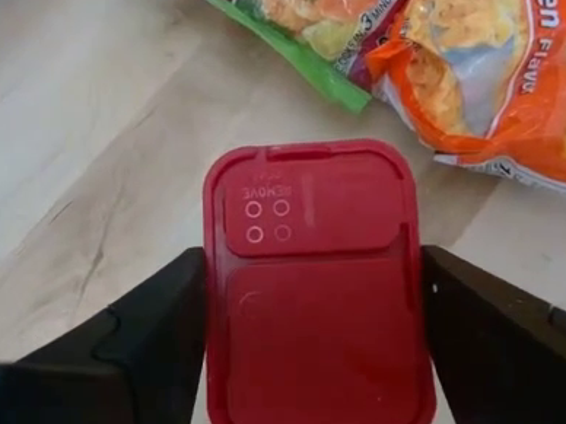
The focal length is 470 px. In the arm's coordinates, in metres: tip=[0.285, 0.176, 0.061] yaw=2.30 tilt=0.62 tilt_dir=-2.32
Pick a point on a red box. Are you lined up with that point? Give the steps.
Red box: at (315, 290)
Where the gripper would land, going straight down: (319, 268)
Offset right in the image ≈ -0.001 m
Offset up in the image ≈ -0.006 m
Image right, in the arm's axes = (cos(yaw), sin(yaw)) = (cos(2.30), sin(2.30)) = (-0.666, 0.746)
Image up, in the arm's axes = (-sin(yaw), cos(yaw)) = (-0.746, -0.666)
Move = offset right × image right + offset up × image up = -0.001 × (-0.666, 0.746) + (-0.006) × (-0.746, -0.666) = (0.005, 0.003) m
Target = tip + move = (0.285, 0.176) + (0.005, 0.003) = (0.290, 0.179) m
Distance to move = √(0.005² + 0.003²) = 0.006 m
Lined up (within 0.02 m)? 0.006 < 0.02, so yes
